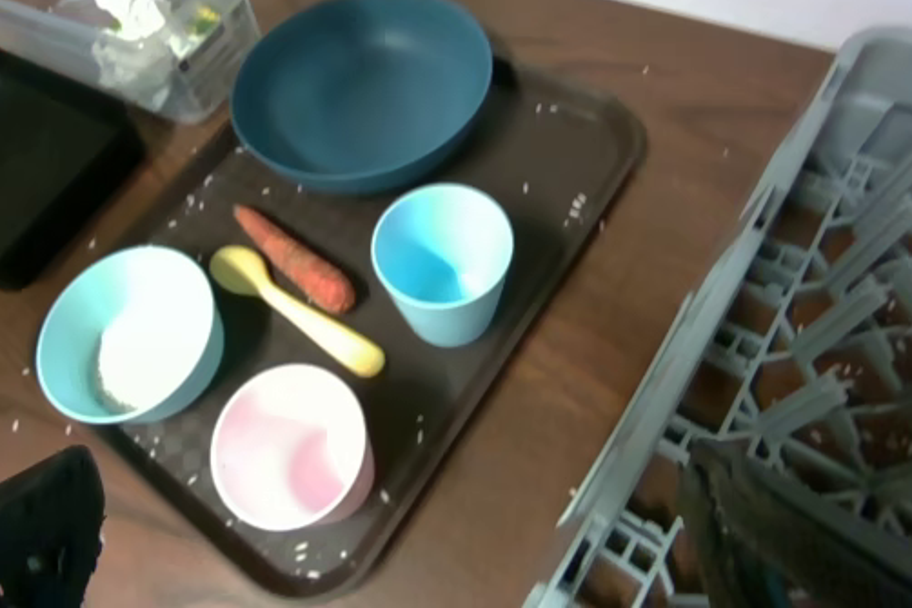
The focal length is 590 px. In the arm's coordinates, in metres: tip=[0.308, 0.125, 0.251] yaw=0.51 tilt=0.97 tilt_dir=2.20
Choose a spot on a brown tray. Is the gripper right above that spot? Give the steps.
Brown tray: at (553, 151)
Where the gripper would land: (467, 587)
Gap right in the image ≈ 0.084 m
Gap up in the image ≈ 0.286 m
Image right, in the arm's axes = (cos(yaw), sin(yaw)) = (cos(0.51), sin(0.51)) = (0.873, 0.488)
Image up, in the arm's axes = (-sin(yaw), cos(yaw)) = (-0.488, 0.873)
Move = gap right · image right + gap up · image up = 0.084 · (0.873, 0.488) + 0.286 · (-0.488, 0.873) = (-0.066, 0.291) m
Goal = tip + move = (0.308, 0.125) + (-0.066, 0.291) = (0.242, 0.416) m
Length of the move = √((-0.066)² + 0.291²) = 0.298 m
Lined up (within 0.02 m)? 0.298 ≥ 0.02, so no
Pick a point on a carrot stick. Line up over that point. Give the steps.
Carrot stick: at (306, 269)
Where the gripper would land: (467, 587)
Gap right in the image ≈ -0.092 m
Gap up in the image ≈ 0.188 m
Image right, in the arm's axes = (cos(yaw), sin(yaw)) = (cos(0.51), sin(0.51)) = (0.873, 0.488)
Image up, in the arm's axes = (-sin(yaw), cos(yaw)) = (-0.488, 0.873)
Move = gap right · image right + gap up · image up = -0.092 · (0.873, 0.488) + 0.188 · (-0.488, 0.873) = (-0.172, 0.119) m
Goal = tip + move = (0.308, 0.125) + (-0.172, 0.119) = (0.136, 0.244) m
Length of the move = √((-0.172)² + 0.119²) = 0.209 m
Lined up before the move (within 0.02 m)? 0.209 ≥ 0.02, so no
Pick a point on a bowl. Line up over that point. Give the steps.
Bowl: at (133, 311)
Where the gripper would land: (467, 587)
Gap right in the image ≈ -0.224 m
Gap up in the image ≈ 0.176 m
Image right, in the arm's axes = (cos(yaw), sin(yaw)) = (cos(0.51), sin(0.51)) = (0.873, 0.488)
Image up, in the arm's axes = (-sin(yaw), cos(yaw)) = (-0.488, 0.873)
Move = gap right · image right + gap up · image up = -0.224 · (0.873, 0.488) + 0.176 · (-0.488, 0.873) = (-0.281, 0.044) m
Goal = tip + move = (0.308, 0.125) + (-0.281, 0.044) = (0.027, 0.169) m
Length of the move = √((-0.281)² + 0.044²) = 0.284 m
Lined up before the move (within 0.02 m)? 0.284 ≥ 0.02, so no
